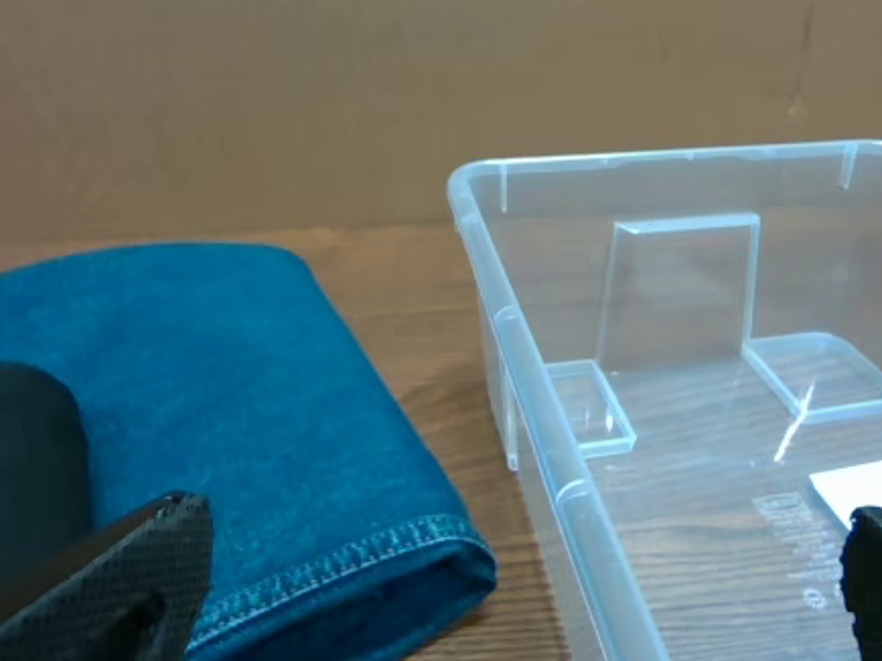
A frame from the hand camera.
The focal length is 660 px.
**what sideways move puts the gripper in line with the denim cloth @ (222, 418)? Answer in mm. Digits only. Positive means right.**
-133

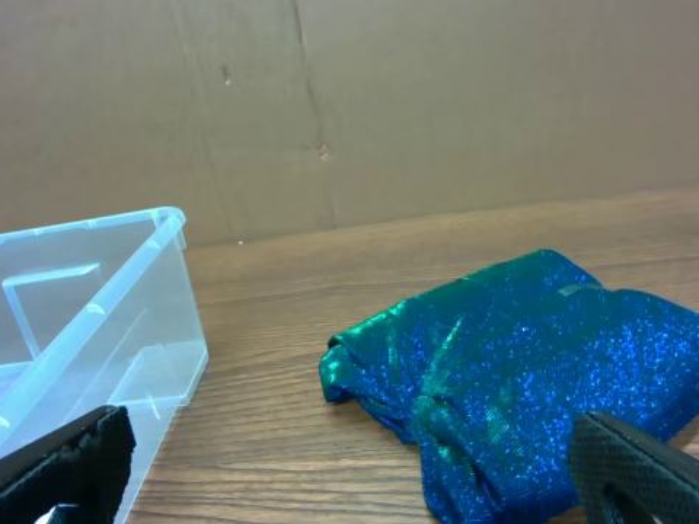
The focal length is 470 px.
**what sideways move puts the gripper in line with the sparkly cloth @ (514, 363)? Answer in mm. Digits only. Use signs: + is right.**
100

